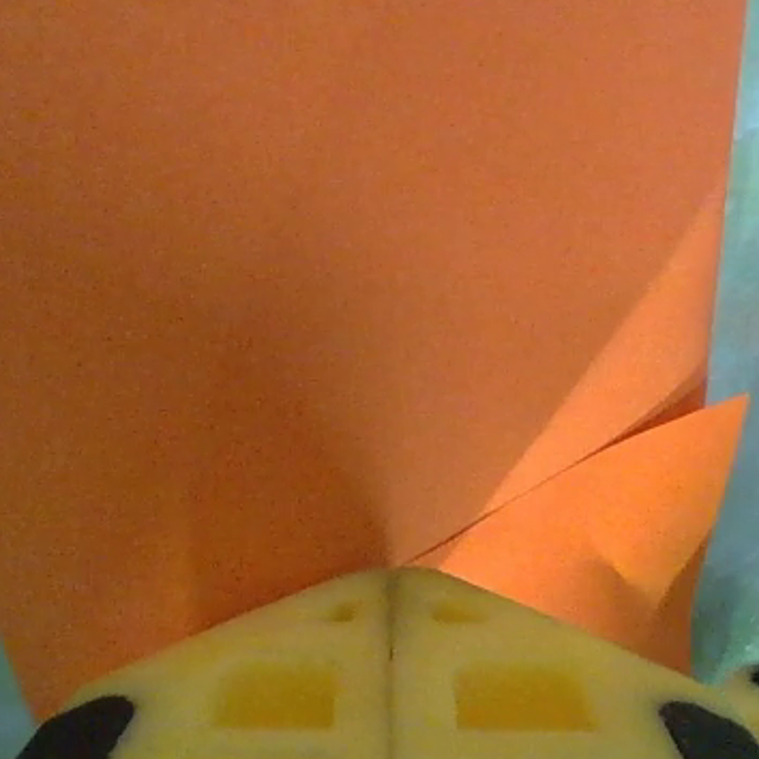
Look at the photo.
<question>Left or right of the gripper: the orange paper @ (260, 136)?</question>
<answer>left</answer>
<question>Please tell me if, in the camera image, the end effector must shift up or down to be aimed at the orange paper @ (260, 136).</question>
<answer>up</answer>
